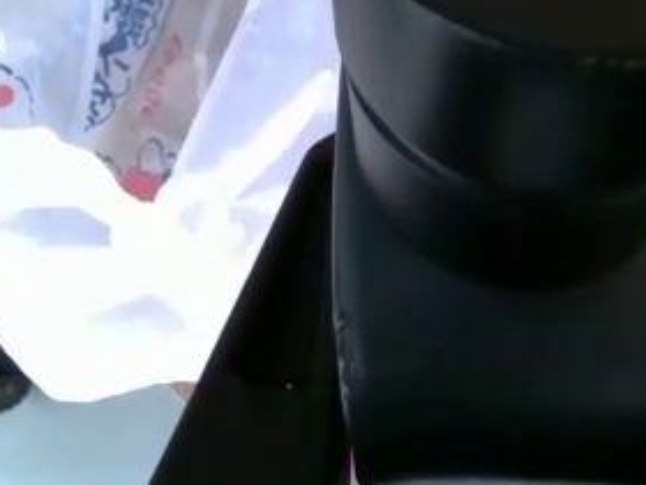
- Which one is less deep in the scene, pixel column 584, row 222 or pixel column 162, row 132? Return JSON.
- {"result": "pixel column 584, row 222"}
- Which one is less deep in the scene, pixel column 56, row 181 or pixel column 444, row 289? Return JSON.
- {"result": "pixel column 444, row 289"}
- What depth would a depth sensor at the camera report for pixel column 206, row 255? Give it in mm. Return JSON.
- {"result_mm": 282}
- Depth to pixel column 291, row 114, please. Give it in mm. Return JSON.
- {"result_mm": 268}
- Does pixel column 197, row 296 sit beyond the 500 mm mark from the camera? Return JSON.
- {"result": false}
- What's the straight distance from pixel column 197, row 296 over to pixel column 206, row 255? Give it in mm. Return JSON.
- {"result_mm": 19}
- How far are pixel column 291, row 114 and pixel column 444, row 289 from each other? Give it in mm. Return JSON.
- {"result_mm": 202}
